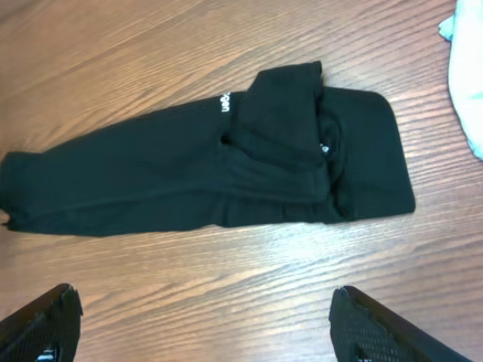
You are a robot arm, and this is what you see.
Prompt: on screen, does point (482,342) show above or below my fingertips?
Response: below

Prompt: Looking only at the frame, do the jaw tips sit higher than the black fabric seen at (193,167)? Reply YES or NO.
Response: NO

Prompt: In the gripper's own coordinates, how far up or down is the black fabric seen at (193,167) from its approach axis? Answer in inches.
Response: down: 4.5 inches

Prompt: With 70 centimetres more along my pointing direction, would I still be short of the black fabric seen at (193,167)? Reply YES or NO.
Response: NO

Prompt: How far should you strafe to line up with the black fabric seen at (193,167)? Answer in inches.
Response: left: 0.6 inches

